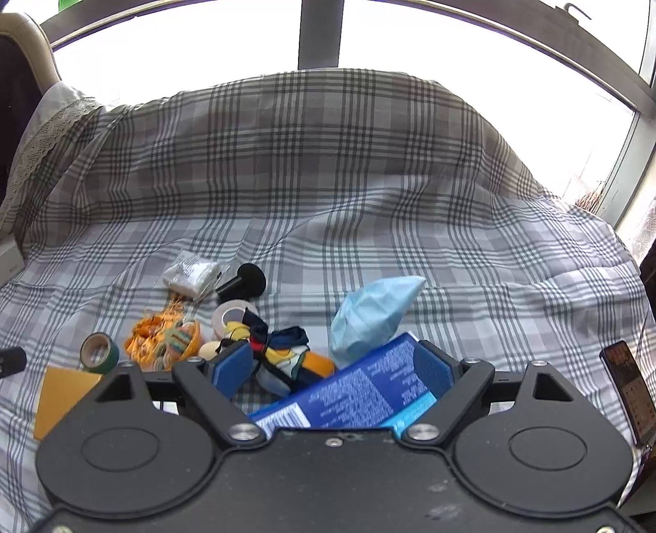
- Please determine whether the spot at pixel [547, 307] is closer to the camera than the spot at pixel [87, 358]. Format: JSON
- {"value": false}
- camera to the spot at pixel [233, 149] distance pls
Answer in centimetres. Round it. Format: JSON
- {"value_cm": 41}
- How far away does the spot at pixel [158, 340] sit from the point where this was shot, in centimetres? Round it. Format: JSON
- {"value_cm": 24}
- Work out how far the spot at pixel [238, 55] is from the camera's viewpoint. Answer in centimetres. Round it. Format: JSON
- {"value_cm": 45}
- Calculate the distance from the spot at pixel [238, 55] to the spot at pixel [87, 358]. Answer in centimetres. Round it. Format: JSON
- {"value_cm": 55}
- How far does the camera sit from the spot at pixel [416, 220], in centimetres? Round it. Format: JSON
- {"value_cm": 46}
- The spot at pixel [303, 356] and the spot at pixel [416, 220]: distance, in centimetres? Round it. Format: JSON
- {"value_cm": 30}
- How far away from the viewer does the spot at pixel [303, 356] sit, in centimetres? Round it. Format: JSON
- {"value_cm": 25}
